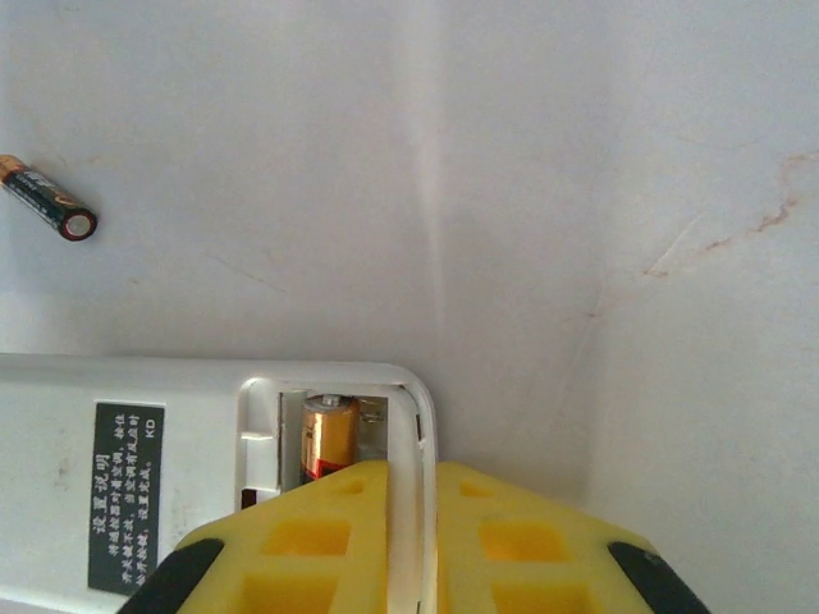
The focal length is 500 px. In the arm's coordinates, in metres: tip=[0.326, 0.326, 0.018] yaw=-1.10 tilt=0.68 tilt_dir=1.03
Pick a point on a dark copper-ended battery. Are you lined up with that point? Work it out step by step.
Dark copper-ended battery: at (329, 435)
Where the gripper would land if lowered vertically: (414, 486)
Error right in the image ~ -0.009 m
Error up in the image ~ 0.010 m
Image right, in the arm's axes = (cos(yaw), sin(yaw)) = (cos(-1.10), sin(-1.10)) = (0.454, -0.891)
Image up, in the arm's axes = (-sin(yaw), cos(yaw)) = (0.891, 0.454)
Move = error right * image right + error up * image up = -0.009 * (0.454, -0.891) + 0.010 * (0.891, 0.454) = (0.005, 0.013) m
Target = tip + move = (0.326, 0.326) + (0.005, 0.013) = (0.331, 0.339) m
Length of the move = sqrt(0.005**2 + 0.013**2) = 0.014 m
Lined up (within 0.02 m)? 0.014 < 0.02, so yes
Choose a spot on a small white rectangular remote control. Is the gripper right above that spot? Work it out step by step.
Small white rectangular remote control: at (154, 384)
Where the gripper would land if lowered vertically: (414, 486)
Error right in the image ~ -0.046 m
Error up in the image ~ 0.018 m
Image right, in the arm's axes = (cos(yaw), sin(yaw)) = (cos(-1.10), sin(-1.10)) = (0.454, -0.891)
Image up, in the arm's axes = (-sin(yaw), cos(yaw)) = (0.891, 0.454)
Move = error right * image right + error up * image up = -0.046 * (0.454, -0.891) + 0.018 * (0.891, 0.454) = (-0.005, 0.049) m
Target = tip + move = (0.326, 0.326) + (-0.005, 0.049) = (0.321, 0.375) m
Length of the move = sqrt((-0.005)**2 + 0.049**2) = 0.049 m
Lined up (within 0.02 m)? 0.049 >= 0.02, so no
